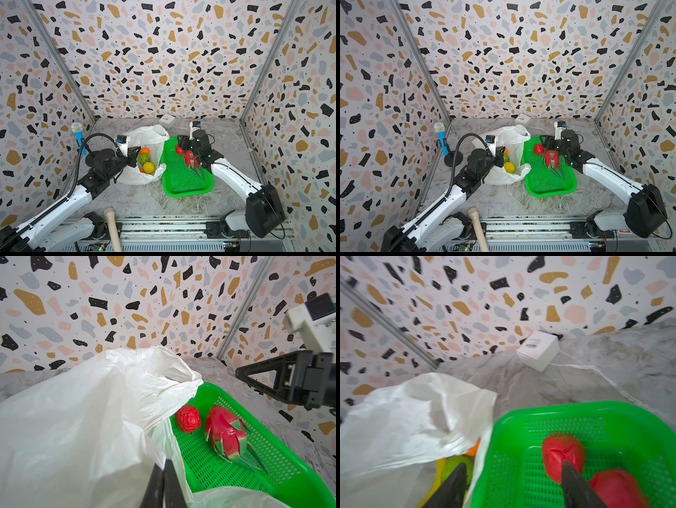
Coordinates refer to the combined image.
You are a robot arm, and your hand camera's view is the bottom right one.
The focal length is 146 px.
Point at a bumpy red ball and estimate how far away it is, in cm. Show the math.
Location: (562, 453)
Edge pixels: (543, 460), (585, 455)
Span in pixels = √((585 - 543)² + (460 - 455)²) = 42 px
Physical span ≈ 6.7 cm
Distance = focal length × physical span / span in pixels = 146 × 6.7 / 42 = 23.3 cm
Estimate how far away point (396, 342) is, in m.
0.651
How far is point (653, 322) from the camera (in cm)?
37.6
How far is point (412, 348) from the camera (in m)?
0.690
